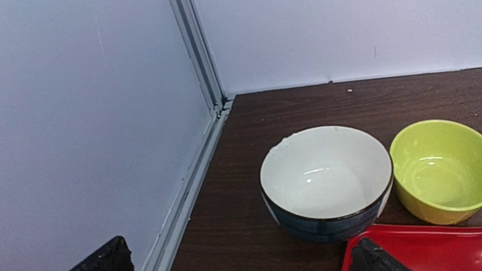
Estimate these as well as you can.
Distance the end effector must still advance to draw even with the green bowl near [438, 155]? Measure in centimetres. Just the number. 13.4
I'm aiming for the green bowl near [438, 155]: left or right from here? right
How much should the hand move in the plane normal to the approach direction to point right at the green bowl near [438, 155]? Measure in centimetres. right: 21.6, then down: 4.6
